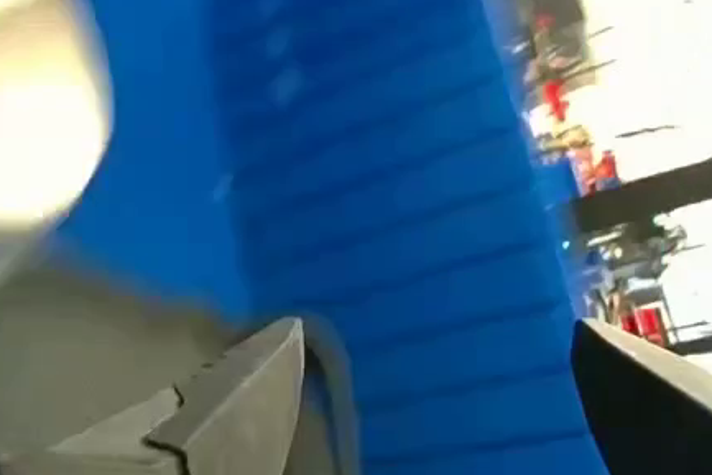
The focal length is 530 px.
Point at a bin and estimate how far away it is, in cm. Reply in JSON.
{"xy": [316, 183], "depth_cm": 32.5}
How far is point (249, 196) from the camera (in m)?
0.340
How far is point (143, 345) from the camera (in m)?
0.254
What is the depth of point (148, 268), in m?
0.273
